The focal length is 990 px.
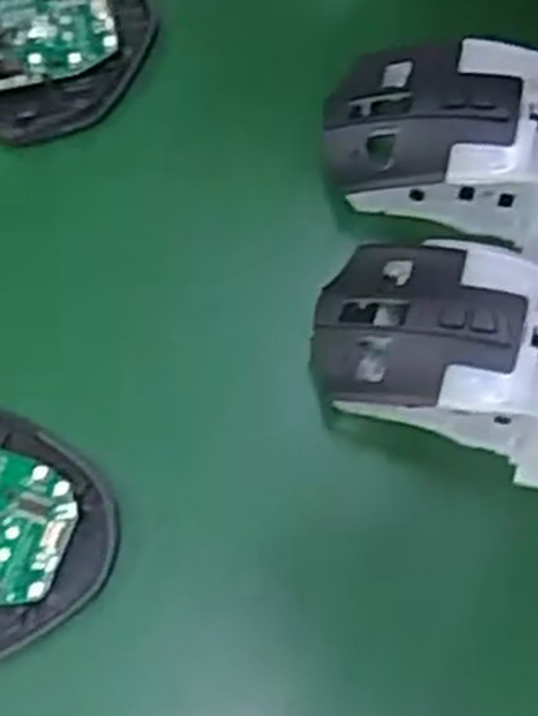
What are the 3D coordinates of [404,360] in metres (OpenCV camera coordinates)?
(0.040, 0.001, 0.290)

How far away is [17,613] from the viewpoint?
293 millimetres

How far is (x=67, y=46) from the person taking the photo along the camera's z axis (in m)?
0.36

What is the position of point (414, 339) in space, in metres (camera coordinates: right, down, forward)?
(0.043, -0.005, 0.290)

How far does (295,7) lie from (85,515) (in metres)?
0.33

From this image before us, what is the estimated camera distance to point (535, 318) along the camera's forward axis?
28.6cm

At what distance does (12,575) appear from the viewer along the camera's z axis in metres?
0.29

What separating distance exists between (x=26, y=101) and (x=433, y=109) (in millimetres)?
143

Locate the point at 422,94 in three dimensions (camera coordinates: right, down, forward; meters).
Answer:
(0.050, -0.083, 0.323)

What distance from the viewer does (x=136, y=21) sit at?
37.0cm

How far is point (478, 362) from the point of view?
28.3 cm

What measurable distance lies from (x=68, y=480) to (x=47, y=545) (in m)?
0.02

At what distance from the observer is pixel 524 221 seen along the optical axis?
32.7 cm

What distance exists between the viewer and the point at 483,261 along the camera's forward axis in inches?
11.79

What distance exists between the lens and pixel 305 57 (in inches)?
21.38
